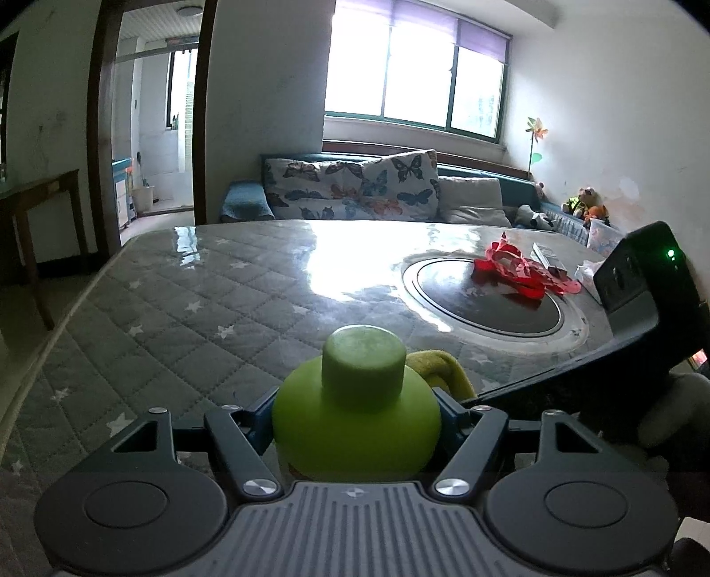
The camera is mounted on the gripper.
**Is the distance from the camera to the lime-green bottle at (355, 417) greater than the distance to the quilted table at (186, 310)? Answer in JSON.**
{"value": false}

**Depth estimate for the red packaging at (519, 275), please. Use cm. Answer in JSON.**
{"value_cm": 51.5}

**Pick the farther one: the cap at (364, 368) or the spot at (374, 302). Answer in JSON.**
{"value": "spot at (374, 302)"}

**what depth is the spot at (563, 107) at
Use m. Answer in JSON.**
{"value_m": 2.017}

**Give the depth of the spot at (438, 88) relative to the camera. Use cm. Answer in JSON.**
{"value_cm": 257.4}

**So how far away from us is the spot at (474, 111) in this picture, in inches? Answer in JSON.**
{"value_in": 108.1}

